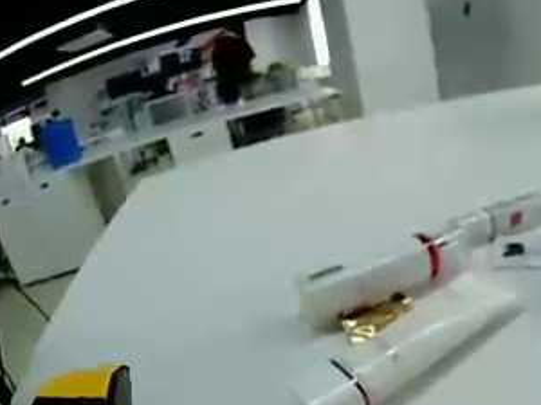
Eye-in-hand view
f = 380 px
Give me the direct distance from the red-banded bottle at (x=381, y=276) to the white table at (x=210, y=247). Answer in a sentence.
The segment joining the red-banded bottle at (x=381, y=276) and the white table at (x=210, y=247) has a length of 28.6 centimetres.
Is point (x=174, y=40) farther from the camera than the red-banded bottle at (x=381, y=276)? Write 1 for yes and 0 for no.
1
Work out whether the long white tube at (x=408, y=350) or point (x=529, y=222) is the more distant one. Answer in a sentence.
Of the long white tube at (x=408, y=350) and point (x=529, y=222), the one with the larger depth is point (x=529, y=222).
